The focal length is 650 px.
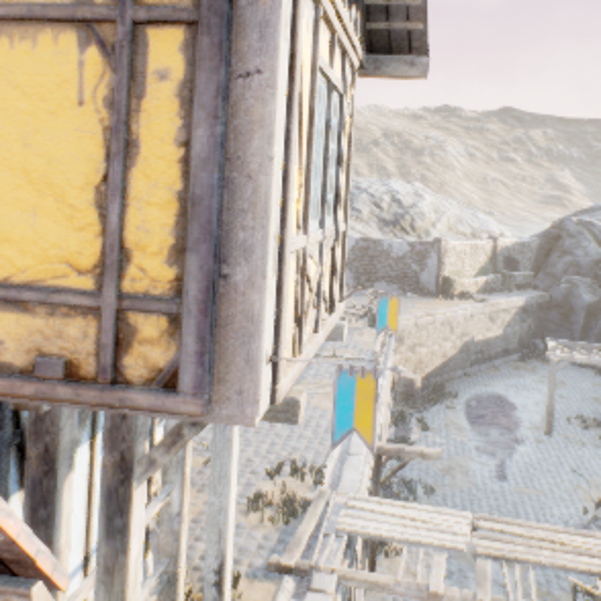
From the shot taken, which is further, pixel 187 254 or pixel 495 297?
pixel 495 297

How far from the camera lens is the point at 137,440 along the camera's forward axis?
16.9 feet

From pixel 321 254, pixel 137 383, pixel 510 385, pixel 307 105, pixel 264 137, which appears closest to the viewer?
pixel 264 137

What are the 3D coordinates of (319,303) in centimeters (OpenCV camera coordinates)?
(19, -1, 604)

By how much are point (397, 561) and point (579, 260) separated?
2715 centimetres

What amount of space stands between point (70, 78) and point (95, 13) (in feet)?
1.45

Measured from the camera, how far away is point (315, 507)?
1147 centimetres

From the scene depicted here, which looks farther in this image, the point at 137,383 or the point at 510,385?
the point at 510,385

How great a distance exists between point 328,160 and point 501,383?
92.7ft

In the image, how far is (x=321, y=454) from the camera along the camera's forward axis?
14.2 metres

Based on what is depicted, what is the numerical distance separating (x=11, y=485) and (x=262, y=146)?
3.47 metres

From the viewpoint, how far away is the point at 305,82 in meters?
4.71

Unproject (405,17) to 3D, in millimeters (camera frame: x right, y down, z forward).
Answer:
(1276, -3434, 7415)

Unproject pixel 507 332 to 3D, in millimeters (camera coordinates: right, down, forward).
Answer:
(11382, 1531, 35739)

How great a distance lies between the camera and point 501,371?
3414 cm

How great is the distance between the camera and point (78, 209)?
13.8 feet

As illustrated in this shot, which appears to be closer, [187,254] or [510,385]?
[187,254]

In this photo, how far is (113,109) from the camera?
403 centimetres

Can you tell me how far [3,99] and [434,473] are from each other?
64.6ft

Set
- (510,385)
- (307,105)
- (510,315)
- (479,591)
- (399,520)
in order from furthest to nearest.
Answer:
1. (510,315)
2. (510,385)
3. (399,520)
4. (479,591)
5. (307,105)

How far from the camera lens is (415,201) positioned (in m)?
46.9

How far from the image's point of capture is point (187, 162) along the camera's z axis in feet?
13.2

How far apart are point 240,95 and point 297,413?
2.28 meters
